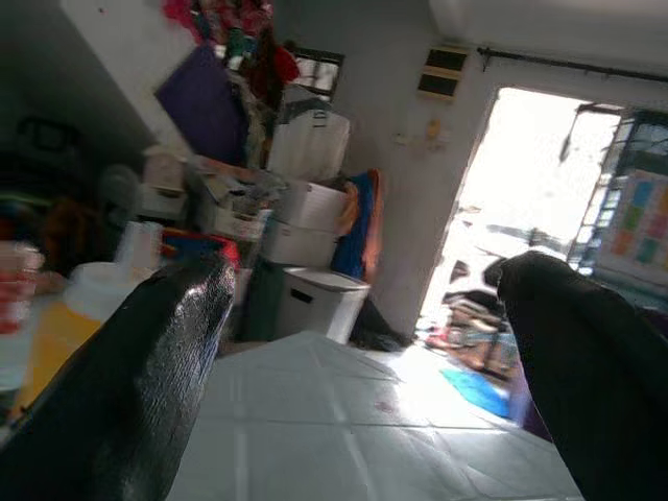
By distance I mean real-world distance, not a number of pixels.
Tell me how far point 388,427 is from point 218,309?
0.43 m

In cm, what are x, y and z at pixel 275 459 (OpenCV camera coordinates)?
(-5.0, 17.9, 35.8)

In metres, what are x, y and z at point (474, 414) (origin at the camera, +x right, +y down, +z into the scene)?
(0.189, 0.225, 0.570)

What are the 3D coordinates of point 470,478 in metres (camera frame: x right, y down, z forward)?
(0.135, 0.229, 0.420)

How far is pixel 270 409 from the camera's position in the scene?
1.412 feet

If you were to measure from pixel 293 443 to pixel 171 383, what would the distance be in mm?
356

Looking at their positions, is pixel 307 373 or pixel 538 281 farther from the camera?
pixel 307 373

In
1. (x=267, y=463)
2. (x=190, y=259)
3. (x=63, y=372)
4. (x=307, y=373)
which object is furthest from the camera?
(x=307, y=373)

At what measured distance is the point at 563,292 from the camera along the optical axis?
0.256ft

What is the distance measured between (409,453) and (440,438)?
0.07 m

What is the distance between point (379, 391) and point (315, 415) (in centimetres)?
12.6

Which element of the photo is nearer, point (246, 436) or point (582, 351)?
point (582, 351)

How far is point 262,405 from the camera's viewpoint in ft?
1.43

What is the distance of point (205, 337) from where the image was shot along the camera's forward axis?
0.08 meters

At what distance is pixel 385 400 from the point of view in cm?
52.7

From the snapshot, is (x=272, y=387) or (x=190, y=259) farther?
(x=272, y=387)

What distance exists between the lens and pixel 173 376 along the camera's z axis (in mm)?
69

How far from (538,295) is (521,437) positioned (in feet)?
1.82

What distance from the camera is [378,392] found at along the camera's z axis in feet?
1.77

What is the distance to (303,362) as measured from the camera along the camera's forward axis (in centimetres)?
56.6

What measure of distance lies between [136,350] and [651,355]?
7.5 cm

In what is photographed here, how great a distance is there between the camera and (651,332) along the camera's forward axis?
0.06 m

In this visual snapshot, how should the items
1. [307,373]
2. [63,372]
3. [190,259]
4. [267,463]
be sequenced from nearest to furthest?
[63,372] < [190,259] < [267,463] < [307,373]
